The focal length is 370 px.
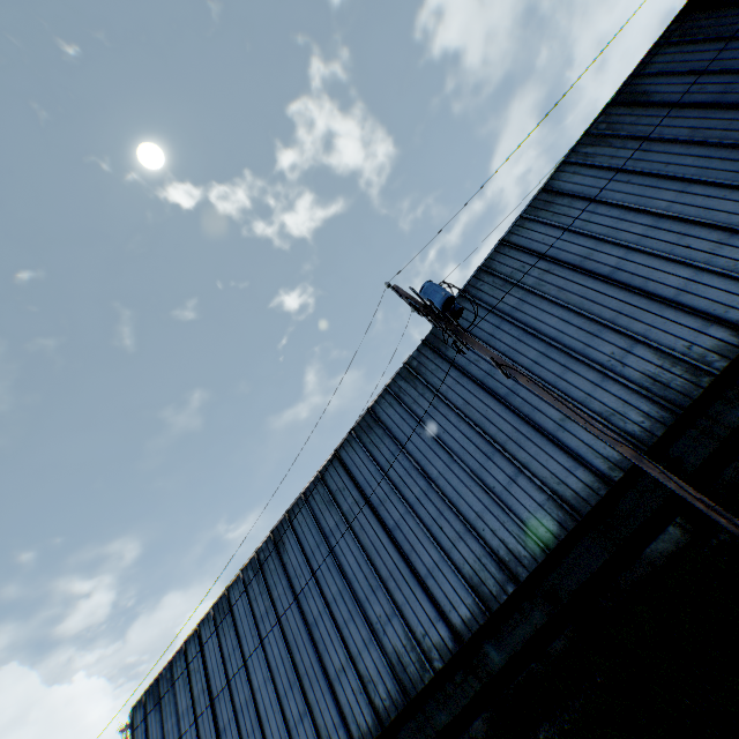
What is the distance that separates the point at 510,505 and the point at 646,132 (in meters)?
15.5

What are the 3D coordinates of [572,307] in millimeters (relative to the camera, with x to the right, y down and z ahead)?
(7635, -2328, 13922)

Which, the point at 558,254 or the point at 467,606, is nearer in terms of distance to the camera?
the point at 467,606

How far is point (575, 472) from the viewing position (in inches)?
476

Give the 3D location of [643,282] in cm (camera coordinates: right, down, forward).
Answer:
(951, -302, 1281)

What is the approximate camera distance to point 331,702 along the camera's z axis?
1445 cm

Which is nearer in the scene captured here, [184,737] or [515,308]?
[515,308]

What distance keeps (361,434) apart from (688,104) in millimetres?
18624

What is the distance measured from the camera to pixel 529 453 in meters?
13.2

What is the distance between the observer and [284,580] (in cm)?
1808

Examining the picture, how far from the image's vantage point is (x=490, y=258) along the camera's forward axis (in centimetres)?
1722

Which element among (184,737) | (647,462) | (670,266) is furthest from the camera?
(184,737)

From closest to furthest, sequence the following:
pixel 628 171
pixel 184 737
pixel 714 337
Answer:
pixel 714 337 → pixel 628 171 → pixel 184 737

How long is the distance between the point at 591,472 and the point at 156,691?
1027 inches

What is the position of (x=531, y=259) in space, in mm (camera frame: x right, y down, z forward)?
(6956, -4728, 15844)

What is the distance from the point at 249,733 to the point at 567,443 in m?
18.4

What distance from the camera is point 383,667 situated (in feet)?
44.9

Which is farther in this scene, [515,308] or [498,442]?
[515,308]

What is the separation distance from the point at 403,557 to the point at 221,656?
12131 millimetres

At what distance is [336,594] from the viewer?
631 inches

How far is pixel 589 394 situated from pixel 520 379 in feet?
18.8

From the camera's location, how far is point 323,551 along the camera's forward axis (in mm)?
17219

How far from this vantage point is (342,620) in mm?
15398
